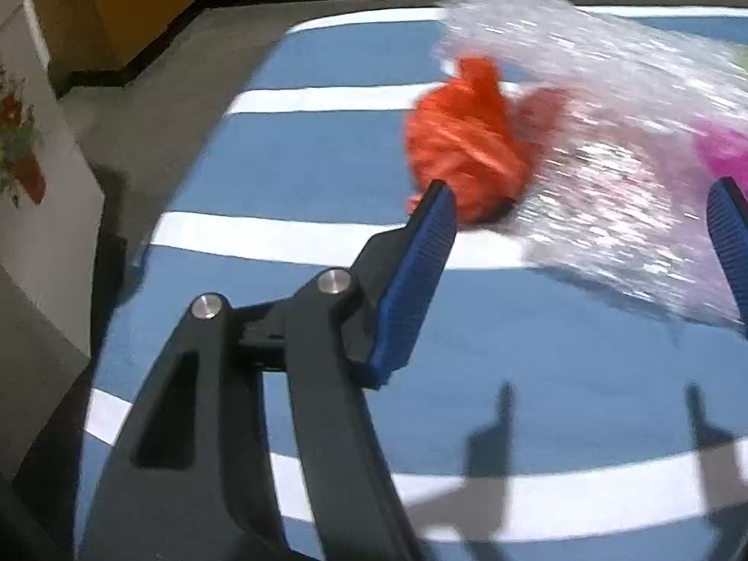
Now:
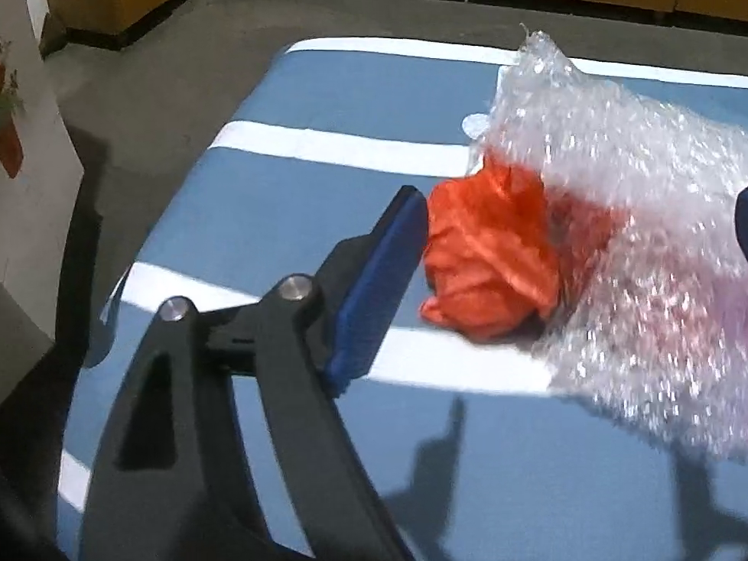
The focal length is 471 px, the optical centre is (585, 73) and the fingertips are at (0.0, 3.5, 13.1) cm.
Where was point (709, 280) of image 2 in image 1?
[654, 151]
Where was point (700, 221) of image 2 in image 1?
[644, 101]
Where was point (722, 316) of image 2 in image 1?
[667, 181]
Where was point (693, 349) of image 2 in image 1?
[643, 207]
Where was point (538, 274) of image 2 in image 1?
[503, 155]
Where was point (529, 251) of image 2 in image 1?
[494, 135]
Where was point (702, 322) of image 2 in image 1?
[649, 184]
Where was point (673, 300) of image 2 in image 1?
[621, 166]
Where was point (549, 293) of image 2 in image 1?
[514, 169]
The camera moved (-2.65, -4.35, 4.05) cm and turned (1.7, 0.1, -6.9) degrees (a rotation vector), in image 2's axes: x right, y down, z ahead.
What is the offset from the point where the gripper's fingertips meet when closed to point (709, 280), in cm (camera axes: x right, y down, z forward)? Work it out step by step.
Same point in image 1: (654, 151)
Lens distortion: too large to triangulate
Depth ~ 17.9 cm
Right of the camera ~ 5.2 cm
Down from the camera ~ 8.7 cm
Offset = (right, down, depth) - fingertips = (5.2, 8.7, 17.9) - (0.0, 3.5, 13.1) = (5.2, 5.2, 4.8) cm
Would the fingertips close on that exact spot? no
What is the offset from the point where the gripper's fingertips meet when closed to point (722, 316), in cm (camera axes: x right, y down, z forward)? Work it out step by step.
Same point in image 1: (667, 181)
Lens distortion: too large to triangulate
Depth ~ 17.5 cm
Right of the camera ~ 5.8 cm
Down from the camera ~ 10.4 cm
Offset = (right, down, depth) - fingertips = (5.8, 10.4, 17.5) - (0.0, 3.5, 13.1) = (5.8, 6.9, 4.4) cm
Would the fingertips close on that exact spot? no
